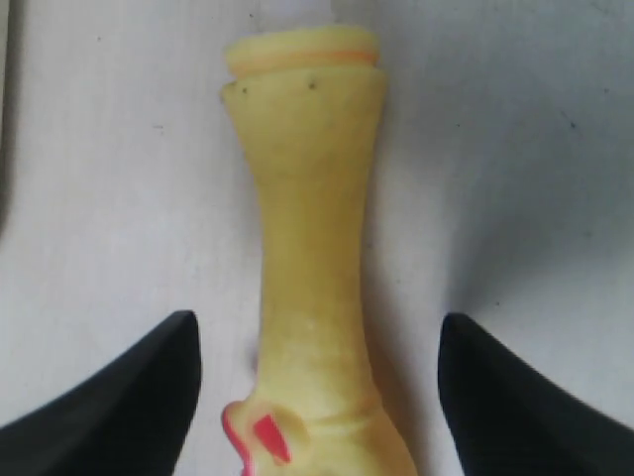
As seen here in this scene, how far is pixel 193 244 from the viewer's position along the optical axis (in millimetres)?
153

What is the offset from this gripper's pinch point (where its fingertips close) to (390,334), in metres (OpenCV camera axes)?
(0.020, 0.002, 0.020)

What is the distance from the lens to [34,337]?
0.561ft

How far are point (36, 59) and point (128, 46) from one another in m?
0.035

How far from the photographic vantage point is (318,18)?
0.137m

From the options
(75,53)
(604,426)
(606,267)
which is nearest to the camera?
(604,426)

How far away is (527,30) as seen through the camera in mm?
124

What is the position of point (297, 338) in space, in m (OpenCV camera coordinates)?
(-0.004, 0.029, 0.114)

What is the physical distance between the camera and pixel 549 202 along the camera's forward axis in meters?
0.126

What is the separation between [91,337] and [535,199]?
0.144 metres

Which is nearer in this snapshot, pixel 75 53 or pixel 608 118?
pixel 608 118

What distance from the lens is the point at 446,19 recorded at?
5.07 inches

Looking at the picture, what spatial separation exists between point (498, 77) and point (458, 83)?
1.0cm

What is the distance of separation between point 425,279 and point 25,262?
134 millimetres

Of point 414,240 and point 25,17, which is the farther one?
point 25,17

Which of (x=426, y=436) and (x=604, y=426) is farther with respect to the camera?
(x=426, y=436)

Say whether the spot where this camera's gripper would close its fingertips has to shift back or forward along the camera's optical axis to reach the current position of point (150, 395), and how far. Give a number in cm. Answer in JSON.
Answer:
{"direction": "back", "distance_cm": 3.1}

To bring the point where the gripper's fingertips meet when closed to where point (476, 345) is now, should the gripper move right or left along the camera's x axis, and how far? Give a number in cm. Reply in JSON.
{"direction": "right", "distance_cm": 3.0}

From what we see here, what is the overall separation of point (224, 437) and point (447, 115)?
11.9 cm

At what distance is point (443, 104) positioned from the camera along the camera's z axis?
0.131 m

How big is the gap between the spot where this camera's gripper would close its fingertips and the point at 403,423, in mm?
42

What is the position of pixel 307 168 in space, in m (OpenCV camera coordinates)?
(-0.002, -0.010, 0.107)

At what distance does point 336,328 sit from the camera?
0.115m

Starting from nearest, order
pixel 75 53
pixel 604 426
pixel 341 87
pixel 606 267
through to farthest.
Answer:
pixel 604 426 → pixel 341 87 → pixel 606 267 → pixel 75 53

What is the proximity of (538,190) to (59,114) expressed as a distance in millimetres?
147

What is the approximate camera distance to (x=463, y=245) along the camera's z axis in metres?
0.132

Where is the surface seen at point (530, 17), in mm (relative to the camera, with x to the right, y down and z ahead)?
(54, -50, 124)
